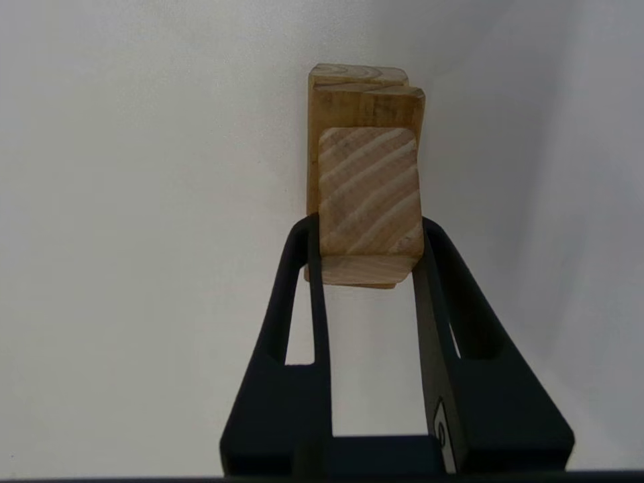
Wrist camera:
Which is the closer of the two, pixel x=503, y=29 or the white counter near x=70, y=200?
A. pixel x=503, y=29
B. the white counter near x=70, y=200
A.

Which is the closer of the two, pixel x=47, y=340 or pixel x=558, y=20?
A. pixel x=558, y=20
B. pixel x=47, y=340
A.

Which is the closer of the two, pixel x=350, y=89 or pixel x=424, y=147?
A. pixel x=424, y=147
B. pixel x=350, y=89
B.

Which is the closer of the two, pixel x=631, y=331 or pixel x=479, y=105?
A. pixel x=479, y=105
B. pixel x=631, y=331
A.

How far would I have to move to get from the white counter near x=70, y=200 to pixel x=503, y=29 in a straight line?
A. 11.4 cm
B. 28.6 cm
C. 18.0 cm
C.

If you stretched a string from pixel x=424, y=147 straight to pixel x=47, y=340, how long would it be?
A. 45.5 cm
B. 10.1 cm
C. 21.4 cm
C.

Q: distance between pixel x=479, y=105 and pixel x=350, y=89?
A. 5.9 cm
B. 2.8 cm
C. 1.3 cm
A.

